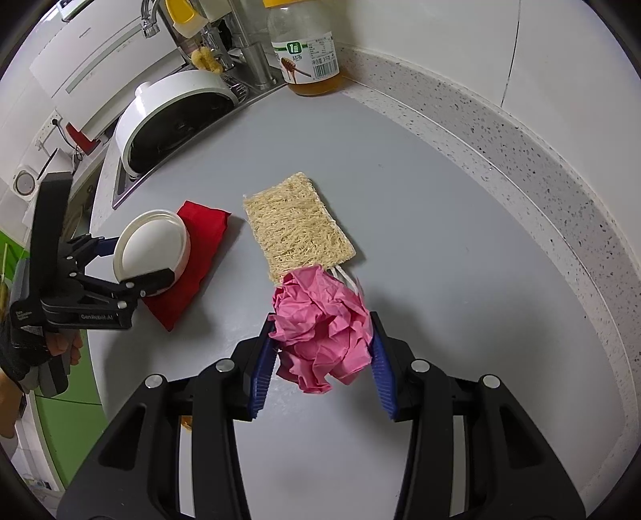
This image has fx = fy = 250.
Estimate how far from the lens the tub at (152, 240) is. Answer in centimetres.

Roughly 21.7 cm from the viewpoint.

Has the crumpled pink paper ball at (321, 332) got more than 5 cm of space between it and the camera? Answer yes or no.

Yes.

Which one is farther, camera-wise: the spot at pixel (396, 303) or the spot at pixel (325, 167)?

the spot at pixel (325, 167)

Which one is deeper in the image, the spot at pixel (311, 169) or the spot at pixel (383, 412)?

The spot at pixel (311, 169), I'd say.

